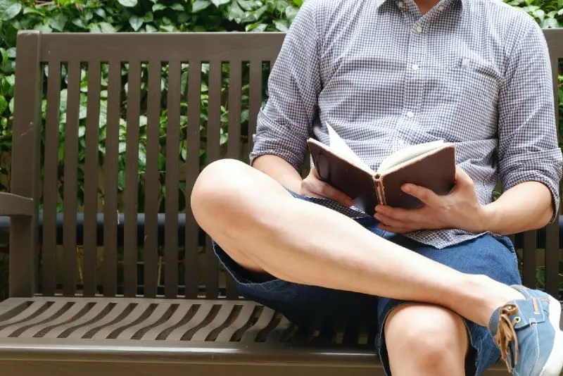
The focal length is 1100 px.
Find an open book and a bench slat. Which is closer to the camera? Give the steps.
Open book: pixel (388, 173), depth ≈ 171.9 cm
Bench slat: pixel (210, 159), depth ≈ 226.2 cm
Depths: 171.9 < 226.2
Answer: open book
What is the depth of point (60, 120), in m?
2.36
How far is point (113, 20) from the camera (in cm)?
262.4
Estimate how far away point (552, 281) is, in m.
2.21
